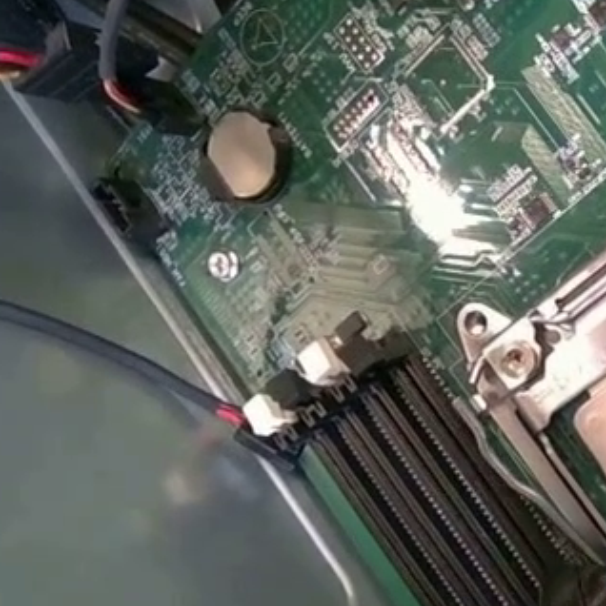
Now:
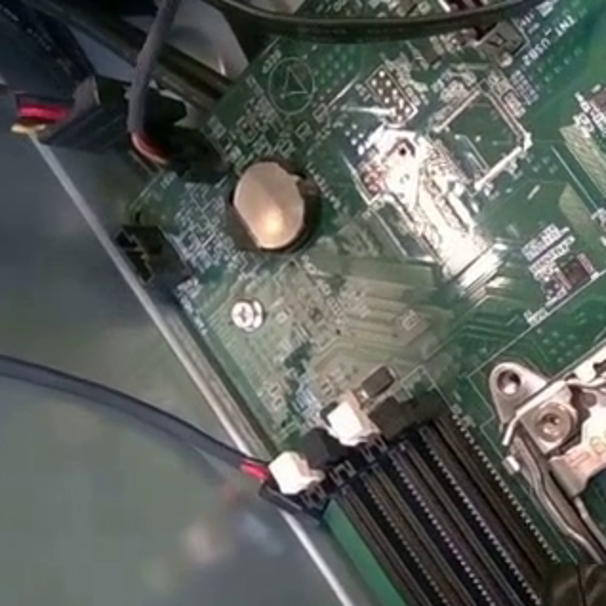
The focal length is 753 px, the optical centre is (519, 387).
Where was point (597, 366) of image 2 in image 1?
[559, 302]
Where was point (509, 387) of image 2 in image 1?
[476, 328]
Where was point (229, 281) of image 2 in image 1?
[205, 232]
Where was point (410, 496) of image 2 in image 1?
[382, 439]
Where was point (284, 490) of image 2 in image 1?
[258, 432]
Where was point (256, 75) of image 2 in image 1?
[228, 27]
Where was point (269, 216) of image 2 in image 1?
[242, 165]
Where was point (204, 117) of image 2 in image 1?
[179, 71]
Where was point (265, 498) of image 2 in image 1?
[241, 442]
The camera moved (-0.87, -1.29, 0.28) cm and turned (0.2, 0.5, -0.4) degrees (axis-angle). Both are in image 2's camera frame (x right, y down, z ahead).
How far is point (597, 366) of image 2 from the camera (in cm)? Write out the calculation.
In image 1: (559, 302)
Lens distortion: small
Without the rotation = (559, 302) rotated by (-0.2, -0.5, 0.4) degrees = (553, 305)
Shift in y = 305 - 366 = -61 px
Pixels from centre = 305 - 387 = -82 px
Depth = (focal length * move down - pixels from centre * move ahead) / shift = (753 * (-1.29) - (-82) * 0.28) / (-61) = (-971.37 - (-22.96)) / (-61) = -948.41 / (-61) = 15.5 cm
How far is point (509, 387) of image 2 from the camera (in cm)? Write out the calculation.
In image 1: (476, 328)
Lens distortion: small
Without the rotation = (476, 328) rotated by (-0.2, -0.5, 0.4) degrees = (470, 330)
Shift in y = 330 - 387 = -57 px
Pixels from centre = 330 - 387 = -57 px
Depth = (focal length * move down - pixels from centre * move ahead) / shift = (753 * (-1.29) - (-57) * 0.28) / (-57) = (-971.37 - (-15.96)) / (-57) = -955.41 / (-57) = 16.8 cm
